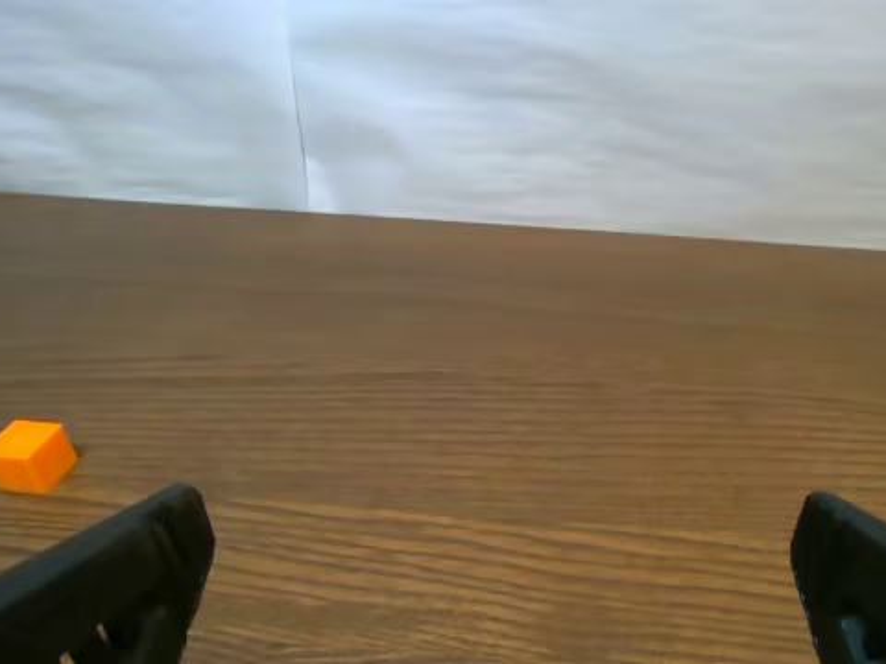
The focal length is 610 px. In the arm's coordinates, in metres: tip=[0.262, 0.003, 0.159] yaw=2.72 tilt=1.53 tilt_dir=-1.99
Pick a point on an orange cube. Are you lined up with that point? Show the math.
Orange cube: at (24, 458)
Spot straight below the gripper: below the image
Error right in the image: about -0.238 m
Error up in the image: about 0.155 m
Image right, in the arm's axes = (cos(yaw), sin(yaw)) = (cos(2.72), sin(2.72)) = (-0.912, 0.409)
Image up, in the arm's axes = (-sin(yaw), cos(yaw)) = (-0.409, -0.912)
Move = error right * image right + error up * image up = -0.238 * (-0.912, 0.409) + 0.155 * (-0.409, -0.912) = (0.154, -0.239) m
Target = tip + move = (0.262, 0.003) + (0.154, -0.239) = (0.416, -0.236) m
Distance to move = sqrt(0.154^2 + (-0.239)^2) = 0.284 m
Lined up (within 0.02 m)? 0.284 >= 0.02, so no
